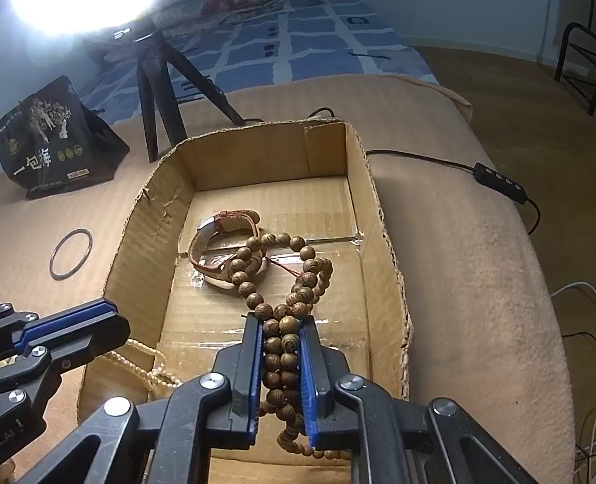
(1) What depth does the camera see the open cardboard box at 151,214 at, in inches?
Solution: 9.3 in
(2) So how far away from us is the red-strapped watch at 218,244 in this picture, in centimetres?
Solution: 25.3 cm
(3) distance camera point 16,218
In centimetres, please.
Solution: 34.9 cm
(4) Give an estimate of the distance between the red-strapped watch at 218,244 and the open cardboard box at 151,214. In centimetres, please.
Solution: 6.3 cm
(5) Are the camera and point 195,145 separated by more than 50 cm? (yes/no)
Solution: No
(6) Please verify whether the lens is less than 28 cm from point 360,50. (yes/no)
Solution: No
